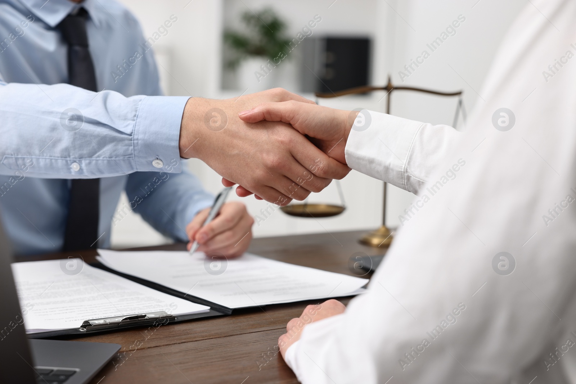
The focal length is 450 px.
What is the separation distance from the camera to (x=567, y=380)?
0.44m

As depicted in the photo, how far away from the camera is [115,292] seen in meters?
0.73

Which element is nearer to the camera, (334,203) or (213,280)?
(213,280)

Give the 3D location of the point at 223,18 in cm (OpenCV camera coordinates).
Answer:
(-52, -139, 363)

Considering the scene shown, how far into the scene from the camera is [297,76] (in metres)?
3.79

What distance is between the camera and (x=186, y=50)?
12.2ft

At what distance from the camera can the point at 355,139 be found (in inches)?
30.7

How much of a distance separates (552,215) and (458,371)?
6.4 inches

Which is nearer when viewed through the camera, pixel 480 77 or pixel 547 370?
pixel 547 370

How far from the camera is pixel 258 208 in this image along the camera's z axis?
3.51 m

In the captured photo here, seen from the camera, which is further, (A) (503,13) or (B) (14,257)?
(A) (503,13)

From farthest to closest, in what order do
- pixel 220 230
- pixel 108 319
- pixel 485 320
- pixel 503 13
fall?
1. pixel 503 13
2. pixel 220 230
3. pixel 108 319
4. pixel 485 320

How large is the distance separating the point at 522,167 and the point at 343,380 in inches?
10.1

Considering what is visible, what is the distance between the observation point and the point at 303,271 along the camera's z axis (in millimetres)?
892

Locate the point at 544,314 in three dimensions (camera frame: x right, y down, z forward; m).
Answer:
(0.23, 0.11, 0.41)

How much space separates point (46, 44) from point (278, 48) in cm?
257

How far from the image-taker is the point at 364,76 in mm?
3727

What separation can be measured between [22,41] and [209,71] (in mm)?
2504

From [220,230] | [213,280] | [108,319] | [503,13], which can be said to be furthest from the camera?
[503,13]

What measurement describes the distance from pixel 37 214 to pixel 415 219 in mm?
1087

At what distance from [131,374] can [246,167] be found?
43 centimetres

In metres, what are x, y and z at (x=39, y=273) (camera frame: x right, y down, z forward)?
(-0.45, 0.15, 0.83)

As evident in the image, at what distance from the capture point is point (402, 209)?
2.86 meters
